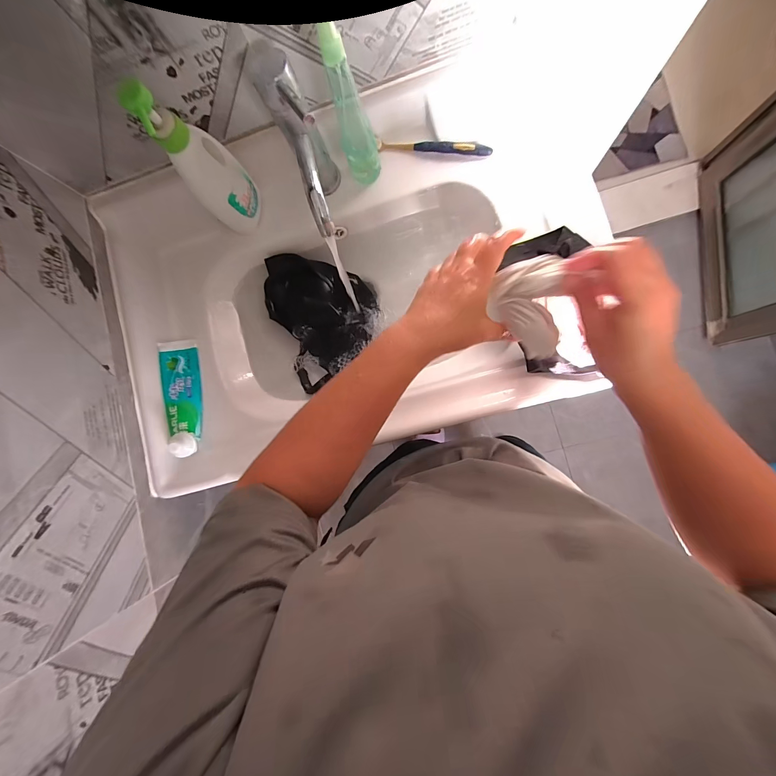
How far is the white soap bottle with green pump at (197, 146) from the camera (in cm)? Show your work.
Edge pixels: (129, 79), (256, 227)
True size across the view ≈ 24.7 cm
Size in pixels = √((256 - 129)² + (227 - 79)²) = 195 px
Focal length ≈ 340 px
Distance from the camera = focal length · true size / size in pixels = 340 · 24.7 / 195 = 43.1 cm
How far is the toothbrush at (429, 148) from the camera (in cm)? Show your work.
Edge pixels: (379, 143), (493, 151)
True size across the view ≈ 16.8 cm
Size in pixels = √((493 - 379)² + (151 - 143)²) = 114 px
Distance from the camera = focal length · true size / size in pixels = 340 · 16.8 / 114 = 50.1 cm
